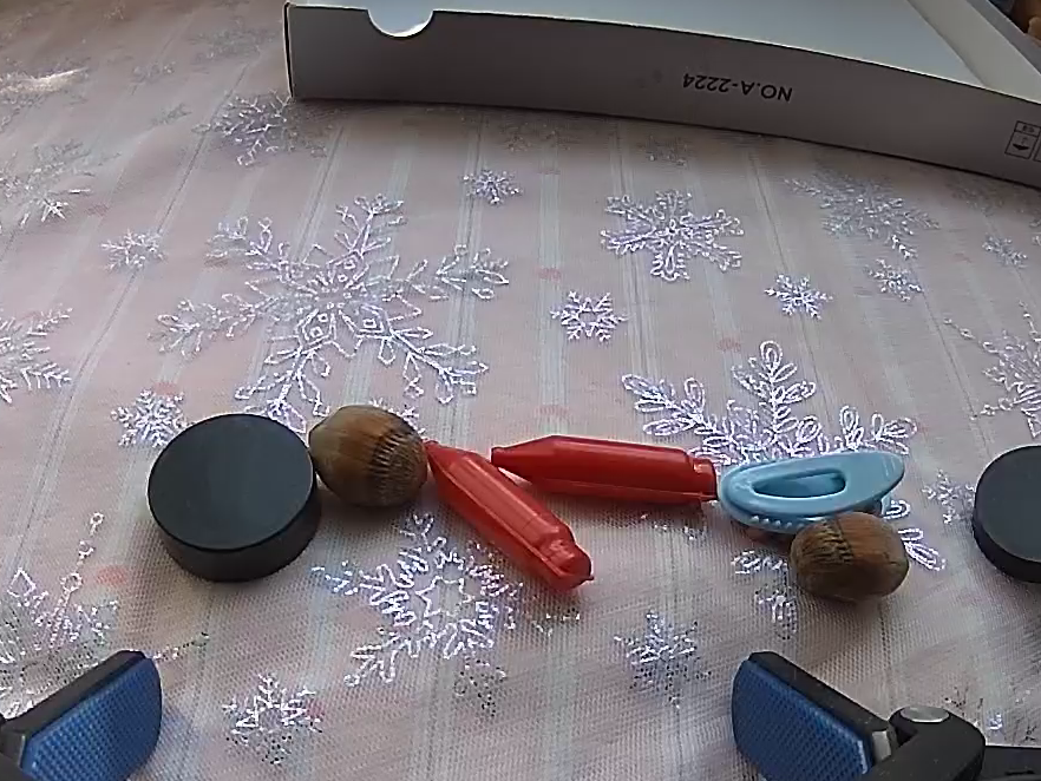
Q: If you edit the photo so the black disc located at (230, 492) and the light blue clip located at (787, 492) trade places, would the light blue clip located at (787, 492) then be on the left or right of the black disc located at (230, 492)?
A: left
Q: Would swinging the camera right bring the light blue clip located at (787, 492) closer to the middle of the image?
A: yes
